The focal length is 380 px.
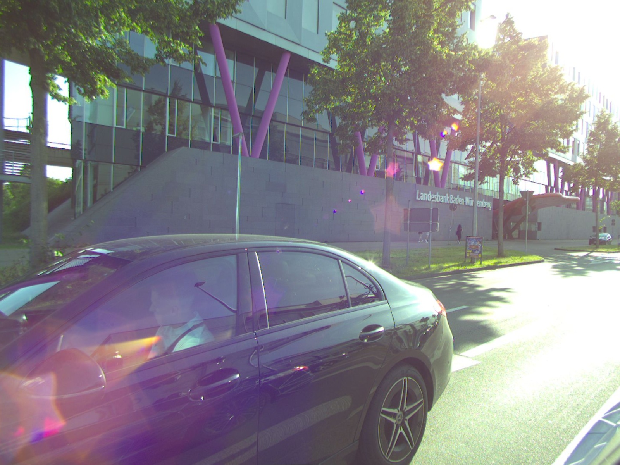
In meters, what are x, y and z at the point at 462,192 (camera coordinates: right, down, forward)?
(15.40, -3.91, 39.08)

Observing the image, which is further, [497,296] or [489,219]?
[489,219]

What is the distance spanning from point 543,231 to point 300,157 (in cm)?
4304

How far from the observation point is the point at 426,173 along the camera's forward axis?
3717cm

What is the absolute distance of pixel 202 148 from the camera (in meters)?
20.4

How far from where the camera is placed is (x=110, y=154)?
19.6 meters

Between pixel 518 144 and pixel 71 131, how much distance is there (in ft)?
78.9

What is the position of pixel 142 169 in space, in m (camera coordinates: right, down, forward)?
(-9.07, -3.28, 20.52)

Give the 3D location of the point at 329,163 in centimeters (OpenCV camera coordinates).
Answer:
(149, -505, 2915)

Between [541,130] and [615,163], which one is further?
[615,163]

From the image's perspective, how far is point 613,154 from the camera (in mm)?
31521

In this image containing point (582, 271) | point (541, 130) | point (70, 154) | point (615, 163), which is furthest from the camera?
point (615, 163)

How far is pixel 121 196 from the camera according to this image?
1781 centimetres

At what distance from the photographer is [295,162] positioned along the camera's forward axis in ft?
89.0

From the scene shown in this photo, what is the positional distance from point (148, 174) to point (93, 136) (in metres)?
3.67

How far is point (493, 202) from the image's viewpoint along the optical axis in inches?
1713

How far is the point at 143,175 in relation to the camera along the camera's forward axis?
18.5 meters

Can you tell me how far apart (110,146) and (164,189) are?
3749 millimetres

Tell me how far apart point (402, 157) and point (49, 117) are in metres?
30.9

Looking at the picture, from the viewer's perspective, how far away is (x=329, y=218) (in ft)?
87.9

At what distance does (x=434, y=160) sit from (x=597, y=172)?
1302 centimetres

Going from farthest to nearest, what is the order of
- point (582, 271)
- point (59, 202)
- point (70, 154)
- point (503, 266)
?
point (59, 202), point (70, 154), point (503, 266), point (582, 271)

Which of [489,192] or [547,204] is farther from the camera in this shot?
[547,204]
